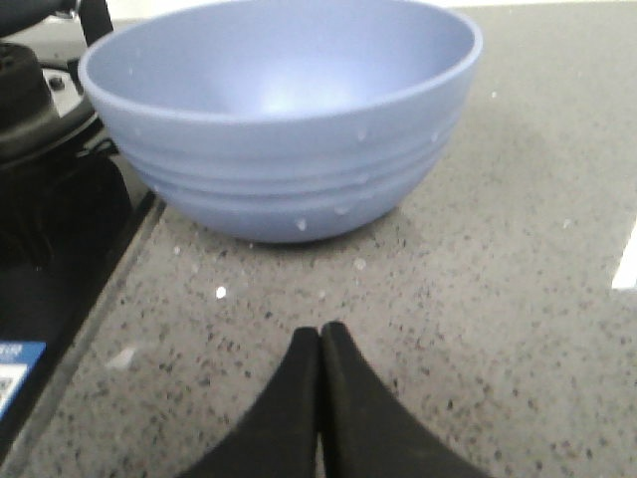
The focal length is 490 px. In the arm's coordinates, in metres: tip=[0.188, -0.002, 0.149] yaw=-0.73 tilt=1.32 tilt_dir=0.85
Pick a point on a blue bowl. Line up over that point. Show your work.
Blue bowl: pixel (284, 119)
Spot straight below the gripper: (332, 440)
Error right in the image ≈ -0.007 m
Error up in the image ≈ 0.047 m
Image right, in the arm's axes = (cos(yaw), sin(yaw)) = (cos(-0.73), sin(-0.73)) = (0.745, -0.667)
Image up, in the arm's axes = (-sin(yaw), cos(yaw)) = (0.667, 0.745)
Move = error right × image right + error up × image up = -0.007 × (0.745, -0.667) + 0.047 × (0.667, 0.745) = (0.026, 0.040) m
Target = tip + move = (0.188, -0.002) + (0.026, 0.040) = (0.214, 0.038) m
Distance to move = √(0.026² + 0.040²) = 0.048 m
Lined up before the move (within 0.02 m)? 0.048 ≥ 0.02, so no
